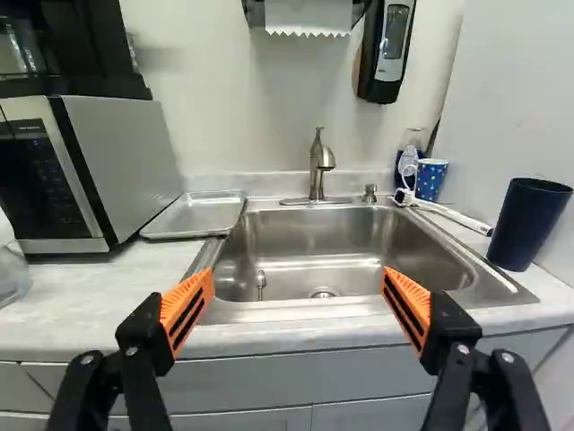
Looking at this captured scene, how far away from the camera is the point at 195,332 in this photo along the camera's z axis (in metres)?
0.31

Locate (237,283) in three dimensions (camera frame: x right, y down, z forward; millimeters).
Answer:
(-162, 165, 595)

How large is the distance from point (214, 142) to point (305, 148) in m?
0.32

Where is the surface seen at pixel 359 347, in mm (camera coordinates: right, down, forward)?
(98, 190, 330)

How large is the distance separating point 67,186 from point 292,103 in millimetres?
628

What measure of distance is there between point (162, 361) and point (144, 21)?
0.90m

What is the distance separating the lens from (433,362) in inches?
4.48

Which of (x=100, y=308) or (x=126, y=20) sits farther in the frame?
(x=126, y=20)

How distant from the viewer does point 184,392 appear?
13.55 inches

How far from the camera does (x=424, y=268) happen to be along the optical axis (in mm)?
587

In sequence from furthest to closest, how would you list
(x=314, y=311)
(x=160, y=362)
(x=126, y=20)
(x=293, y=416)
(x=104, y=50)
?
(x=126, y=20) → (x=104, y=50) → (x=293, y=416) → (x=314, y=311) → (x=160, y=362)

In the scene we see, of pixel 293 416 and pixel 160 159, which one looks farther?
pixel 160 159

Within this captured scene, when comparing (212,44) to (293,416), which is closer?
(293,416)

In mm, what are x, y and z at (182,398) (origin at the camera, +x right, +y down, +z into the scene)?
(-188, 289, 350)

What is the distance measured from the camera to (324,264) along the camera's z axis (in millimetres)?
759

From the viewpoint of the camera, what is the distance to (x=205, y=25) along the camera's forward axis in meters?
0.61

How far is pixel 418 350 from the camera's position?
12.7cm

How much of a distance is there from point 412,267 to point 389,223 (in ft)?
0.53

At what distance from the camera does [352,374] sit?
353 millimetres

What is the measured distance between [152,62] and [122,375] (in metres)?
0.87

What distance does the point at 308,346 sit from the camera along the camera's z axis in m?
0.32

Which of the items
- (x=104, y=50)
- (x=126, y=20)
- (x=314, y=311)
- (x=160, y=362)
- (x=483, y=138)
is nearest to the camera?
(x=160, y=362)

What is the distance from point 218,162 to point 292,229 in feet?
1.22
